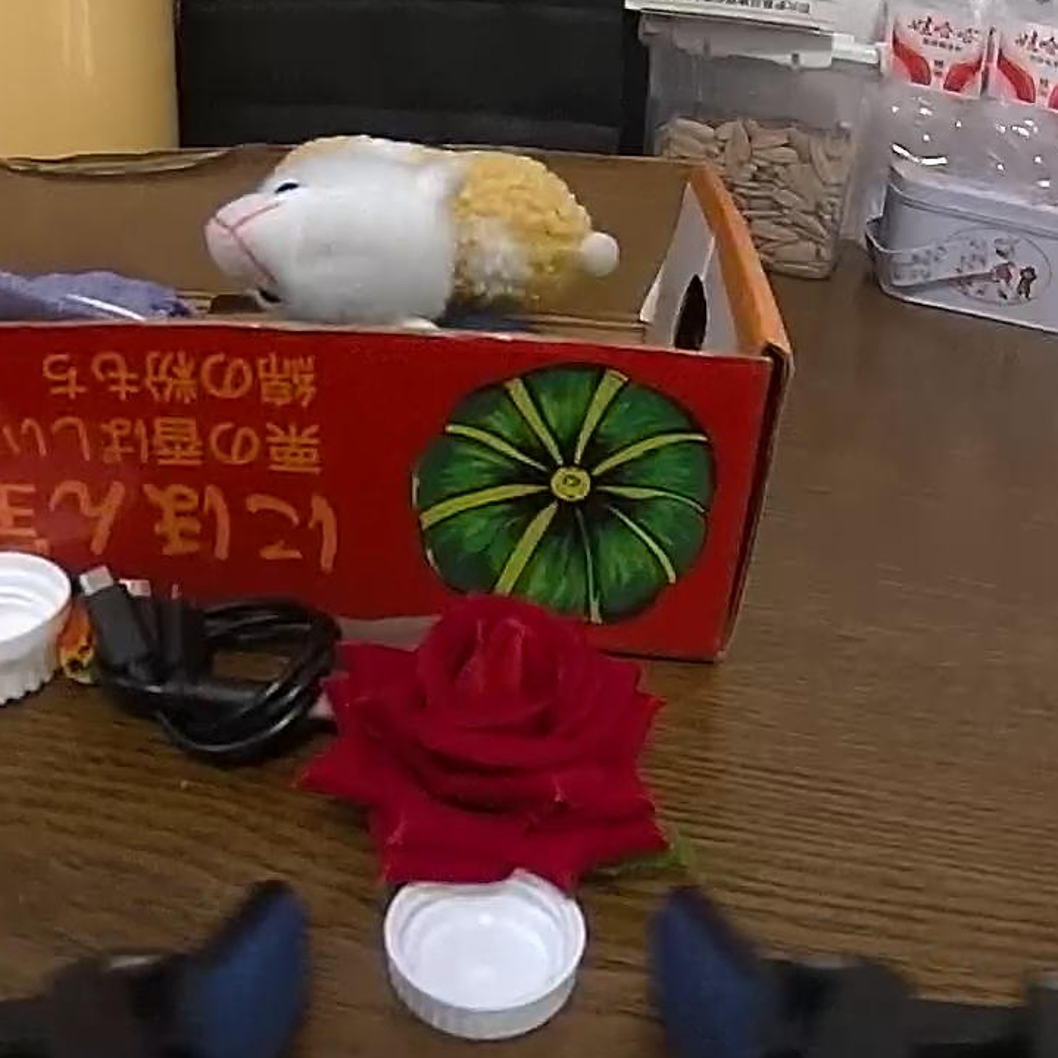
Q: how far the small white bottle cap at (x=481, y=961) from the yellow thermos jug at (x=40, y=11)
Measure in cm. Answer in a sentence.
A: The distance of the small white bottle cap at (x=481, y=961) from the yellow thermos jug at (x=40, y=11) is about 46.7 cm.
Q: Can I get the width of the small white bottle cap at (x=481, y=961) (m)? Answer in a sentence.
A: Width-wise, the small white bottle cap at (x=481, y=961) comes in at 0.029 m.
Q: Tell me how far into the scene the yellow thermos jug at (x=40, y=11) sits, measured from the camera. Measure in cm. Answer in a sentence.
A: Looking through the camera, the yellow thermos jug at (x=40, y=11) is about 40.8 cm away.
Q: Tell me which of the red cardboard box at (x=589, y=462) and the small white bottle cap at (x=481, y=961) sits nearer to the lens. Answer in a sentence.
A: Of the red cardboard box at (x=589, y=462) and the small white bottle cap at (x=481, y=961), the lower depth value goes to the small white bottle cap.
